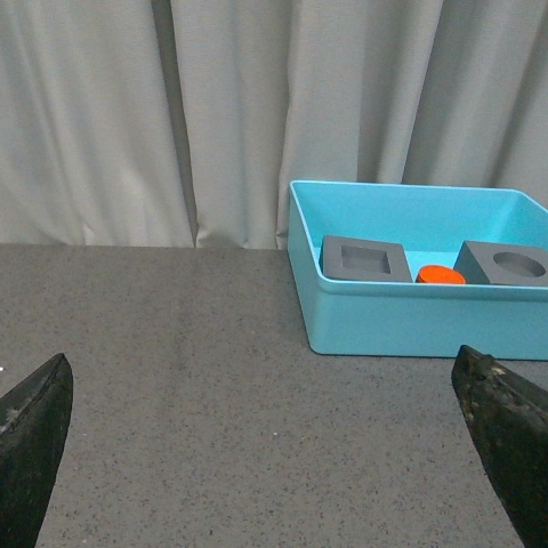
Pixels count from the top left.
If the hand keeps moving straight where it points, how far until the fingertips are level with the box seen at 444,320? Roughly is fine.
About 29 centimeters.

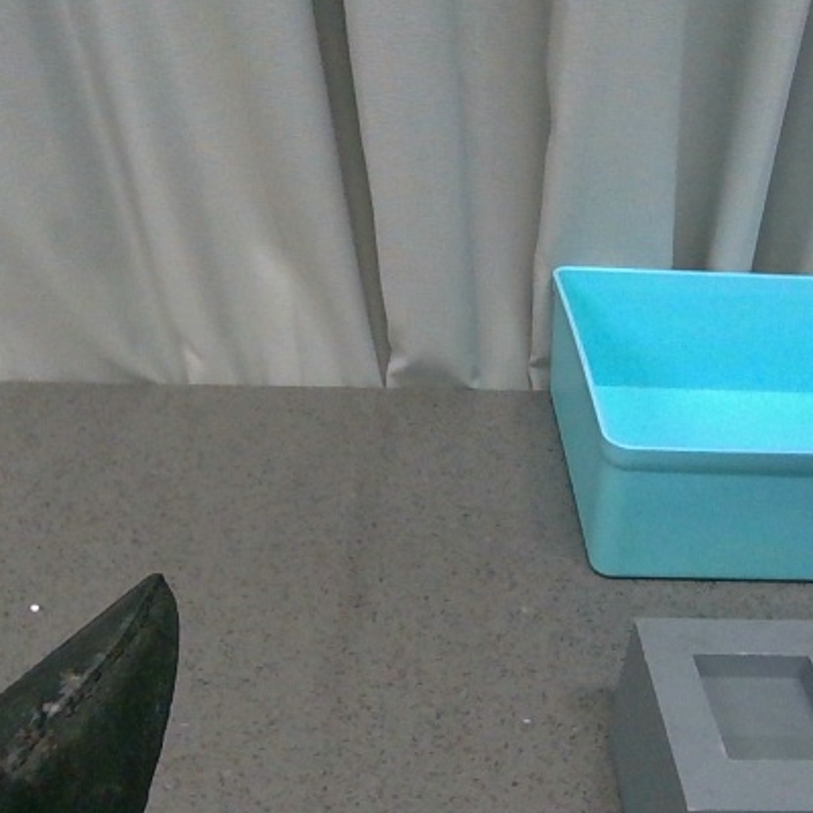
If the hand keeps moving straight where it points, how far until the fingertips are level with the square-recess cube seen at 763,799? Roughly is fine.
About 10 centimeters.

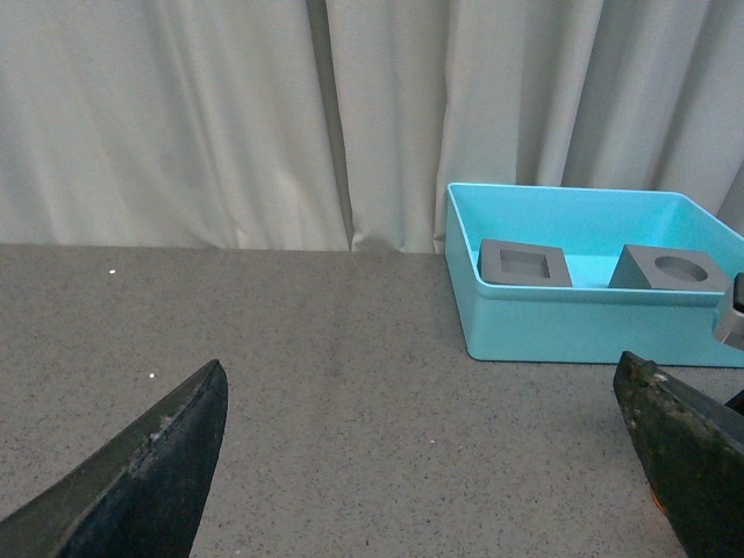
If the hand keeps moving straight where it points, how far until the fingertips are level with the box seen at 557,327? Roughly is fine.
About 29 centimeters.

